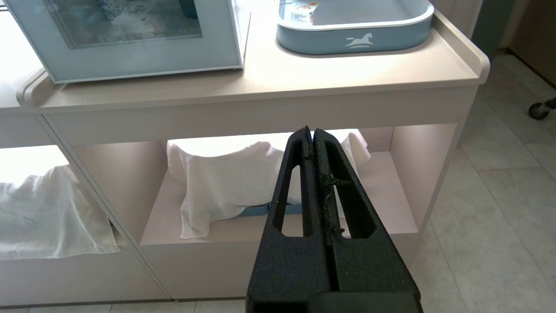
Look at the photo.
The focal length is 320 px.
Seen from the camera, point (456, 251) lies at a depth of 1.272m.
From point (169, 81) to point (456, 251) it is 1.253m.
The distance from point (131, 156) to point (114, 251) is 0.287m.
The depth of point (372, 32) is 0.634m.
The additional distance from the camera to point (114, 251), beyond point (169, 81), is 0.320m.
Given point (202, 75) and point (43, 168), the farther one from the lens is point (43, 168).
In camera coordinates, point (131, 156) has a depth of 0.931m.
